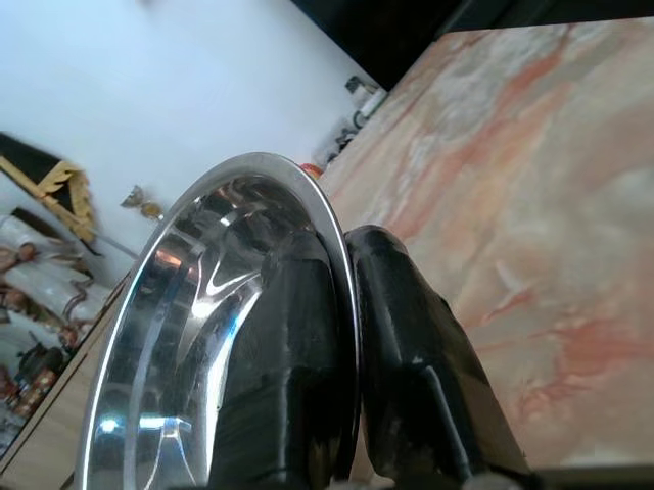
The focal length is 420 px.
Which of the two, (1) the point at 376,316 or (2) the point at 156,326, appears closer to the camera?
(1) the point at 376,316

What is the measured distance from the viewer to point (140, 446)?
165mm

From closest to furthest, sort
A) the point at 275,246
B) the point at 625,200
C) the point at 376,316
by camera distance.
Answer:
the point at 376,316, the point at 275,246, the point at 625,200

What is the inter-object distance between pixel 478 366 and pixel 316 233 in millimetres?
43

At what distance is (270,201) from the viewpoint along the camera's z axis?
0.142m

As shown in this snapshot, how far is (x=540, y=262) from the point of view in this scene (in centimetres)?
25.4

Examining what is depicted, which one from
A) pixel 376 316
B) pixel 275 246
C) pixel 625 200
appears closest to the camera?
pixel 376 316

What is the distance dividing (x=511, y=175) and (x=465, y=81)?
30.2 cm

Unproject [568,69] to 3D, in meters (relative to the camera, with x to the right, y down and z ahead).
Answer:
(0.219, -0.155, 0.373)

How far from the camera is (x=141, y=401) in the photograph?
174 millimetres

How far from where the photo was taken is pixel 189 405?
0.169 metres

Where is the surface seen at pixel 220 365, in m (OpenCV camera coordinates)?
(-0.044, 0.052, 0.169)

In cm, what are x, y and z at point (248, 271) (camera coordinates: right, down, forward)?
(-3.2, 1.3, 16.7)

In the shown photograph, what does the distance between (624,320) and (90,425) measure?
0.778ft

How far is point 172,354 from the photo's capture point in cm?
17.9

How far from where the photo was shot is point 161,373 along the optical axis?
17.8 cm

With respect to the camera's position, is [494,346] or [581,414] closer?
[581,414]

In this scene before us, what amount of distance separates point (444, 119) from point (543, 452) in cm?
45.3

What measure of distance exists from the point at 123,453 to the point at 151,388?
1.01 inches

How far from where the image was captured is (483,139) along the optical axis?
41.6 cm

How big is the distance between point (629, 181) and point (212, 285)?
23.6cm

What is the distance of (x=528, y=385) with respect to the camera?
208mm

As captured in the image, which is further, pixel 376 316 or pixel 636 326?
pixel 636 326
